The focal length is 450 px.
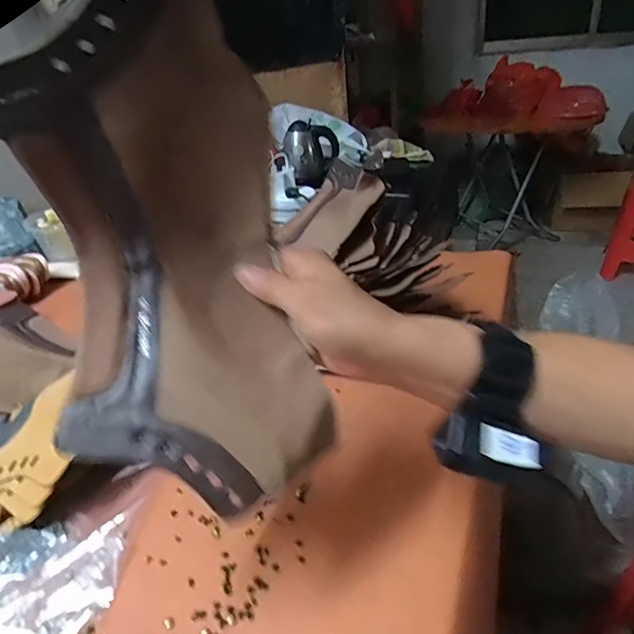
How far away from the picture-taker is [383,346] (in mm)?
270

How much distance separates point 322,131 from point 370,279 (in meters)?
0.891

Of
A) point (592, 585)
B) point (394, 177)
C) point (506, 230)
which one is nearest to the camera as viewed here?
point (592, 585)

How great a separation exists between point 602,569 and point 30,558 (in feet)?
2.701

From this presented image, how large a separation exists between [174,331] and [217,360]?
1.29 inches

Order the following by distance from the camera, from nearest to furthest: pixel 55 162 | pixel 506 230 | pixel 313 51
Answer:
pixel 55 162 → pixel 313 51 → pixel 506 230

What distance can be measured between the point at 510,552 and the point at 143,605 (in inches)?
27.17

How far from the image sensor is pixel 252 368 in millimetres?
292

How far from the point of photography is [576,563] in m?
0.755

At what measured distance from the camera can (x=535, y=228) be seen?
1.872 m

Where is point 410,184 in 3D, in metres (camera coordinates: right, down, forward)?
(0.268, -0.379, 1.253)

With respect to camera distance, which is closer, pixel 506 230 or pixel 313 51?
pixel 313 51

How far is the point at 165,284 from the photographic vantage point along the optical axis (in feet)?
0.952

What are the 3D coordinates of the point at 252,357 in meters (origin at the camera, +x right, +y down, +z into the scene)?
(-0.042, 0.026, 0.294)

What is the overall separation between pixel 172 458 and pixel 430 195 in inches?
46.09

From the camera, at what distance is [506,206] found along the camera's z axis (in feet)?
6.019

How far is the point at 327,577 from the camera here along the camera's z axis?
1.096 ft

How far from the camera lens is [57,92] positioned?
0.233m

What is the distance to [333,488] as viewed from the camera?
0.380m

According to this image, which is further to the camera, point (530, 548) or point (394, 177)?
point (394, 177)

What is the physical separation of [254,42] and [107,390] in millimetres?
1731

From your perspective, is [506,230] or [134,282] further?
[506,230]

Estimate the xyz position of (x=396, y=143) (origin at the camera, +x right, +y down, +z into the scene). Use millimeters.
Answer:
(244, -531, 1337)
